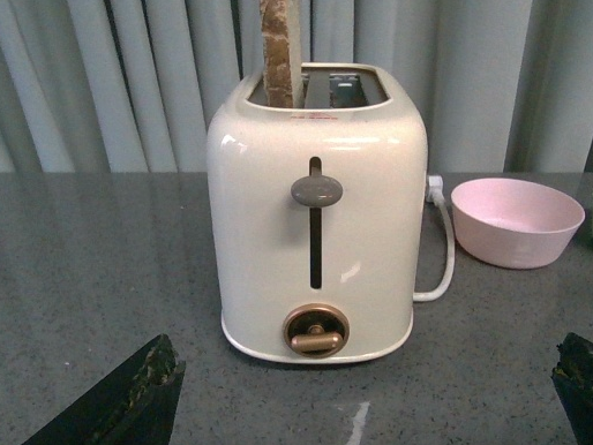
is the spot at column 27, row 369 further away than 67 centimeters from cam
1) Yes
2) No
2
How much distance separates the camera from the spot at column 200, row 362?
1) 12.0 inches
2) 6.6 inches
1
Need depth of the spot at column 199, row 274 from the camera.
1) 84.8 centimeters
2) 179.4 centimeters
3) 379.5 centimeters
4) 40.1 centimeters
4
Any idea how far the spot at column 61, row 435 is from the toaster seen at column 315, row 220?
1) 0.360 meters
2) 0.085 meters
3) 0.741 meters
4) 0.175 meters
4
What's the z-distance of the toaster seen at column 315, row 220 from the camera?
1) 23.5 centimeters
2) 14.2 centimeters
1
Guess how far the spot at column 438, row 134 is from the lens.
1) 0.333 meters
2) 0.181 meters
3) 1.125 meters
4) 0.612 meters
4
